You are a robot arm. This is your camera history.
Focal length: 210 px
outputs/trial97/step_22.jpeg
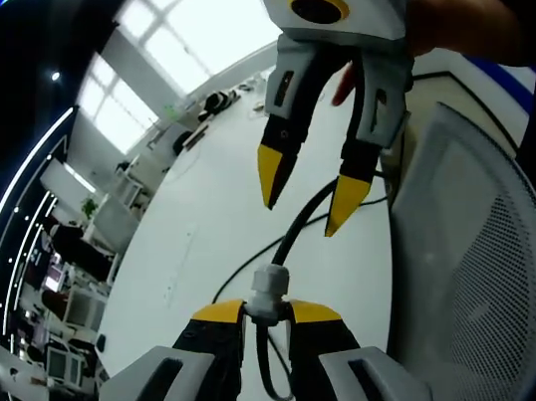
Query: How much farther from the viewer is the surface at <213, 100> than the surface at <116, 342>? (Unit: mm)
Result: ~824 millimetres
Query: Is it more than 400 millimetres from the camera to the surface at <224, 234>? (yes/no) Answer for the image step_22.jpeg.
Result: Yes
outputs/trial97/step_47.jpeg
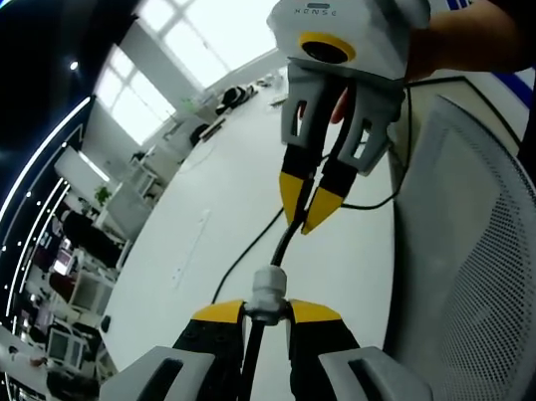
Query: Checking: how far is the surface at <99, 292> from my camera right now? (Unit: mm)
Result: ~1460 millimetres
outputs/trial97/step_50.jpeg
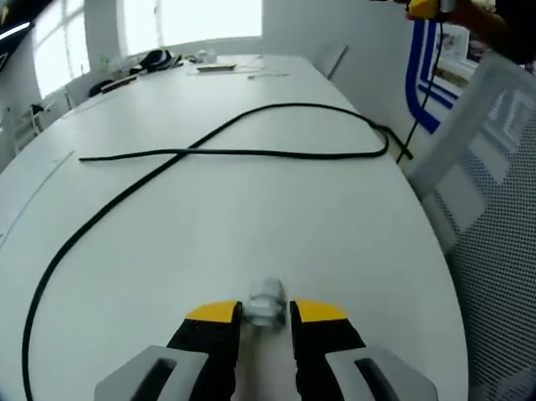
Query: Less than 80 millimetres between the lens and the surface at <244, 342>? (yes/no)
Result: No
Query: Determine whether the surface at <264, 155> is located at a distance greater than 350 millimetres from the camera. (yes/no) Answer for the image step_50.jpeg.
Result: No
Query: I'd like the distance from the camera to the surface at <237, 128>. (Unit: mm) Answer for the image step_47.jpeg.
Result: ~1095 millimetres
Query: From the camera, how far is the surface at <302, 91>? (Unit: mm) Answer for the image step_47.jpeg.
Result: ~133 millimetres
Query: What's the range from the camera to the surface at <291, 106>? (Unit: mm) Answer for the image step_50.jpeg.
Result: ~377 millimetres
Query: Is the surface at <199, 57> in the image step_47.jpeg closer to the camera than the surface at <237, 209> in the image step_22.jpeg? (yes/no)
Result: No
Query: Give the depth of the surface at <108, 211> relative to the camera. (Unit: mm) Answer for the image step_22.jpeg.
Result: ~1213 millimetres
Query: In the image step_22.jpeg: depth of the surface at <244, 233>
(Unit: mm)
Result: ~532 millimetres
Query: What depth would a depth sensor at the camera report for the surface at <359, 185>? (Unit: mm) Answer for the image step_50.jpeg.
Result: ~208 millimetres
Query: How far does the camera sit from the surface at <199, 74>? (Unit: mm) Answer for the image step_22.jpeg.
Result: ~2120 millimetres
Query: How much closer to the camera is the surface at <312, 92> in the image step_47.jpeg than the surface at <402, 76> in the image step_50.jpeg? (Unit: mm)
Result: 1549 millimetres
